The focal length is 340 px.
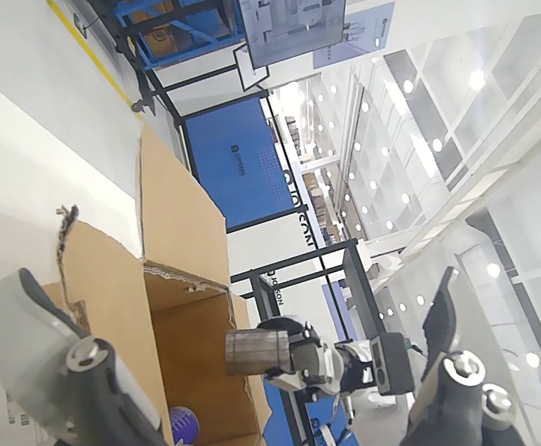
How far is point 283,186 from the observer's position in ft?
11.49

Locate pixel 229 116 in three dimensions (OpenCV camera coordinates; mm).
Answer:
(-454, -1165, 3838)

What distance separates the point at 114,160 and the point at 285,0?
5.217 ft

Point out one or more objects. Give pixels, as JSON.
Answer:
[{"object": "dark metal ring-shaped sleeve", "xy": [255, 353]}]

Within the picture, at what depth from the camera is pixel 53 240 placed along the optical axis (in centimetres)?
40.2

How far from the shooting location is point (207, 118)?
152.62 inches

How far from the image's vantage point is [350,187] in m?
5.66

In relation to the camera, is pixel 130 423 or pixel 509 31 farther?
pixel 509 31

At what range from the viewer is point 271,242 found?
335.7cm

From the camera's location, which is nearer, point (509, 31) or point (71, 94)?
point (71, 94)

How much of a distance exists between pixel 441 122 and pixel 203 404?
17.836ft

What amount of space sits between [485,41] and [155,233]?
17.224ft

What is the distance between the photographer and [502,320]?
451.6 cm

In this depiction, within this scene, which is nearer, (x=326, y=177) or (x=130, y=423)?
(x=130, y=423)

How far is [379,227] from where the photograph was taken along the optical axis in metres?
5.57

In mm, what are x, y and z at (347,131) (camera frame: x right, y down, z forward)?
(1195, -1410, 5299)

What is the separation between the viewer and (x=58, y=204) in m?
0.44

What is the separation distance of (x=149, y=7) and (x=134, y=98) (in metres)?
0.67
